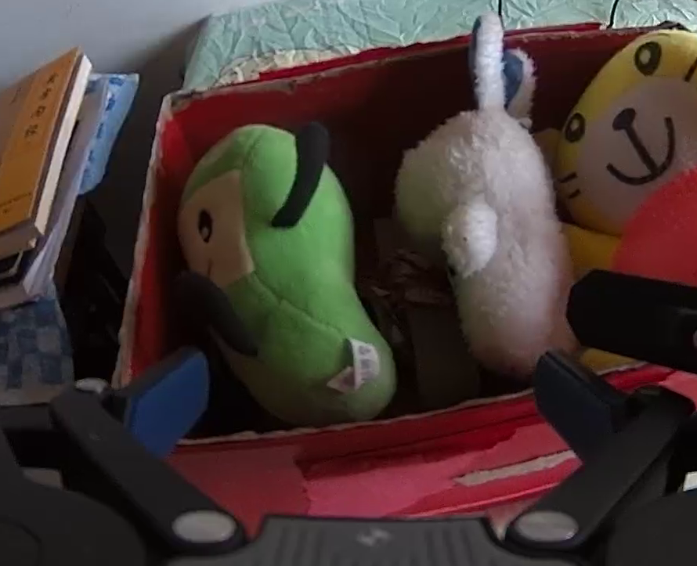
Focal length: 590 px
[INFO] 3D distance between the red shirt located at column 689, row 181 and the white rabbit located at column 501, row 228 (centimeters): 8.4
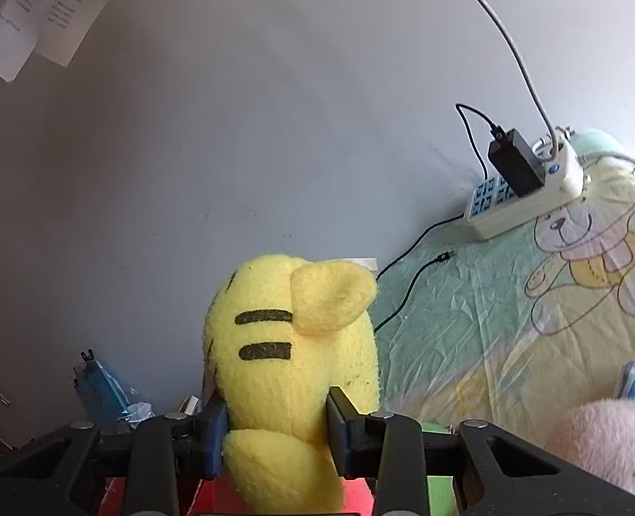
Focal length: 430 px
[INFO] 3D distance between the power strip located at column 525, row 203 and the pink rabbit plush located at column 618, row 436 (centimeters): 34.1
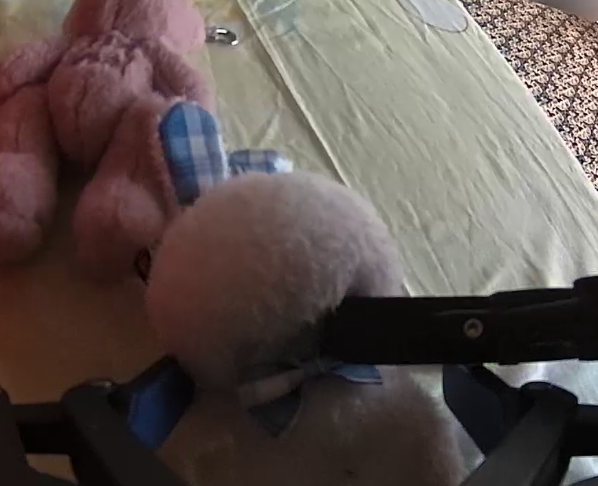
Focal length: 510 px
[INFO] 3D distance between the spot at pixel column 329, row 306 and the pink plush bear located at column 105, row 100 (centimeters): 12.1
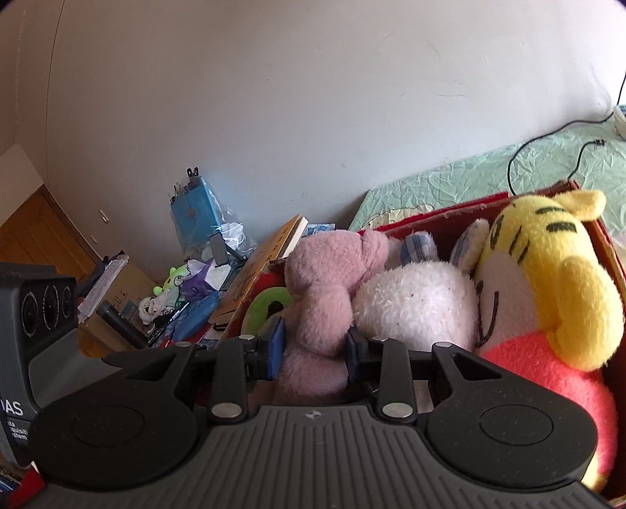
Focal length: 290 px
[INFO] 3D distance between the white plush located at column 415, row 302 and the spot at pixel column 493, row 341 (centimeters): 4.4
